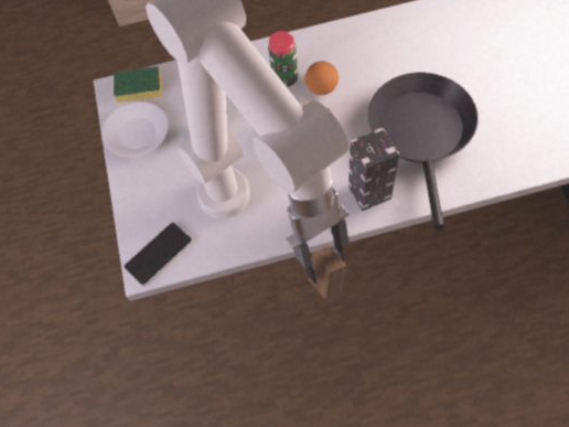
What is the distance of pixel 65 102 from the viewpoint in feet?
7.773

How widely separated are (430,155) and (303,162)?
0.662 metres

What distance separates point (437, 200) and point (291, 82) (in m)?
0.461

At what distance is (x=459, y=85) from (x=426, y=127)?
11.9 cm

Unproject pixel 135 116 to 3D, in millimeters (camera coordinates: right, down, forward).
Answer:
(-352, -228, 1471)

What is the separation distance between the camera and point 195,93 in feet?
3.015

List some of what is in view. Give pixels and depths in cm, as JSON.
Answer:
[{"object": "plate", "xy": [135, 129], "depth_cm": 145.6}, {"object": "sponge", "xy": [137, 84], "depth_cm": 148.6}, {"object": "block", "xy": [328, 273], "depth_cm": 101.2}, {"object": "jar", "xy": [283, 57], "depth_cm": 139.0}]

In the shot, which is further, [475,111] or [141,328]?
[141,328]

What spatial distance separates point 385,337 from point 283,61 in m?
0.904

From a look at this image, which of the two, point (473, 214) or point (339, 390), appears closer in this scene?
point (339, 390)

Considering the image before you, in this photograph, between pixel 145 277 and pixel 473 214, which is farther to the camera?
pixel 473 214

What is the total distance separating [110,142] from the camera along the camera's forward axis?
4.695 ft

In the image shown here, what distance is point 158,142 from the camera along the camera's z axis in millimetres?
1417

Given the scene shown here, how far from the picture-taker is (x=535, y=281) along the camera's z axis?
1914mm

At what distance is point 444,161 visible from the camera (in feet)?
4.473

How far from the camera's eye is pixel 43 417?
1827 mm

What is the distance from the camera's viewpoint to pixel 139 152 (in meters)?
1.412

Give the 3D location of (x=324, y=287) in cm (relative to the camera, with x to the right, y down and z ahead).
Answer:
(6.7, 12.4, 104.0)
